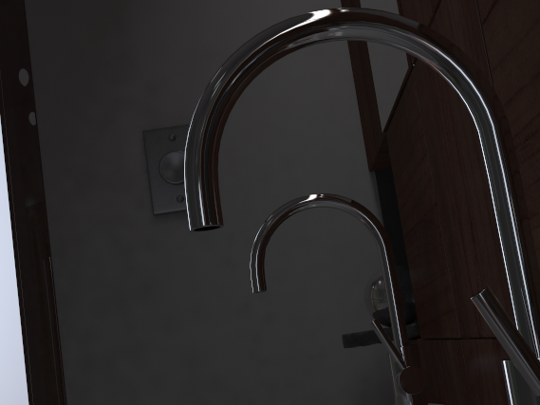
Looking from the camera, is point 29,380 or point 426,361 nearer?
point 426,361

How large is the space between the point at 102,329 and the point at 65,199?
9.9 inches

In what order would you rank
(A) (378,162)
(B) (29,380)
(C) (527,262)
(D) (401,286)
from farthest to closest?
(B) (29,380)
(A) (378,162)
(D) (401,286)
(C) (527,262)

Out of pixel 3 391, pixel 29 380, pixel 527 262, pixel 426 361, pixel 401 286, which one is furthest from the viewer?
pixel 3 391

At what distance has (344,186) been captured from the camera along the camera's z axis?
1.59m

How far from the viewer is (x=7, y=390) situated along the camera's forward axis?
10.2ft

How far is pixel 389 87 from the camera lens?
1145mm

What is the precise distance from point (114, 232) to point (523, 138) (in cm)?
112

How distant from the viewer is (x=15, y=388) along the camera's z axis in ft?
10.2

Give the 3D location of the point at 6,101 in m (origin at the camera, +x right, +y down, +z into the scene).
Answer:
(-0.50, -0.19, 1.64)

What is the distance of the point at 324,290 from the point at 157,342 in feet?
1.05

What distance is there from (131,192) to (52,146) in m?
0.17

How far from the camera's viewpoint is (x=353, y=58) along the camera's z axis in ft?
5.16

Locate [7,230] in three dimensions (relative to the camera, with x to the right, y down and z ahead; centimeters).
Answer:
(-97, 10, 321)

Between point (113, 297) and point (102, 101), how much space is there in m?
0.37

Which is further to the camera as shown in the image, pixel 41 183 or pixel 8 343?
pixel 8 343

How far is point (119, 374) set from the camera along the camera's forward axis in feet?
5.09

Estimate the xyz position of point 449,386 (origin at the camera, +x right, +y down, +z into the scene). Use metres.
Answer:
(0.23, 0.23, 1.04)

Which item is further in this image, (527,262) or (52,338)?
(52,338)

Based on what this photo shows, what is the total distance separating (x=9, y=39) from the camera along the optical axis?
1658 millimetres

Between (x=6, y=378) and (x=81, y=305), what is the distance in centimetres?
173

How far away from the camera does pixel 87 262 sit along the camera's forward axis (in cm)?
159

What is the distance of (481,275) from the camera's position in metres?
0.77
